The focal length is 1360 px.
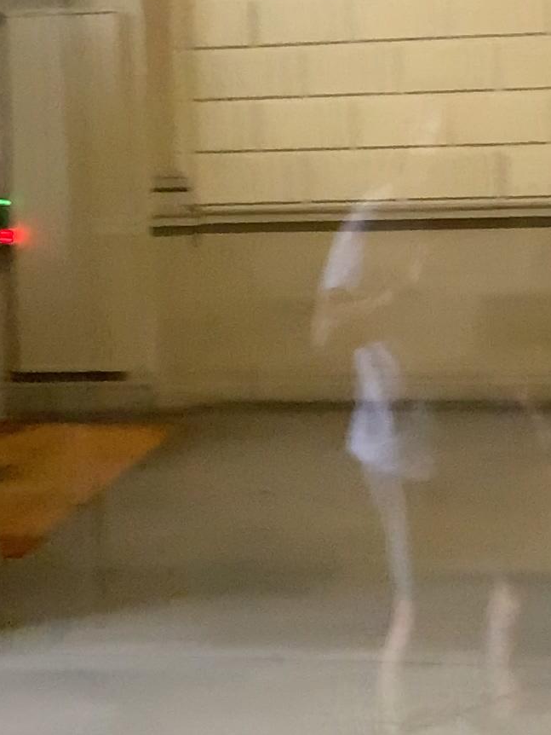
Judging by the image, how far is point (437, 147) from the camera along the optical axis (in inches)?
55.4

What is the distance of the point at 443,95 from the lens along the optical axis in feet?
4.59

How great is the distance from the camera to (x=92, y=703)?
13.6ft

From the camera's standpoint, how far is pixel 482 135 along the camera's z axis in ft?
4.59

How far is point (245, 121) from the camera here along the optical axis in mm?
1422

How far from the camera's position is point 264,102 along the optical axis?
1419mm
